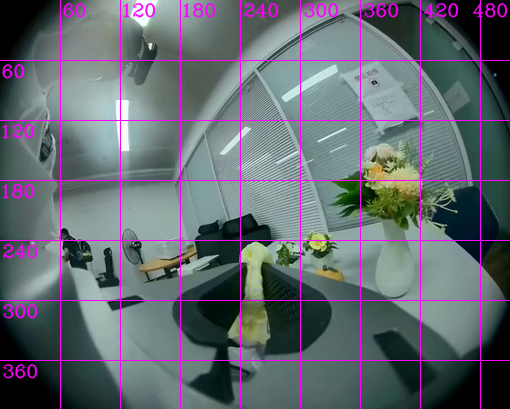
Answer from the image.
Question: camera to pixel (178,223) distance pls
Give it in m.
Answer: Roughly 2.923 m.

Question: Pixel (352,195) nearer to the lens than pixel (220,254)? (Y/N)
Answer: Y.

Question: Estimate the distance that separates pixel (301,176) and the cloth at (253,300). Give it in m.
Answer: Roughly 0.868 m.

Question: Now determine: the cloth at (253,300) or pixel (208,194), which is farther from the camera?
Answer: Pixel (208,194).

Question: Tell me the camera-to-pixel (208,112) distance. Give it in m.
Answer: Roughly 1.473 m.

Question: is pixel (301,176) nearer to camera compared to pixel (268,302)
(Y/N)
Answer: N.

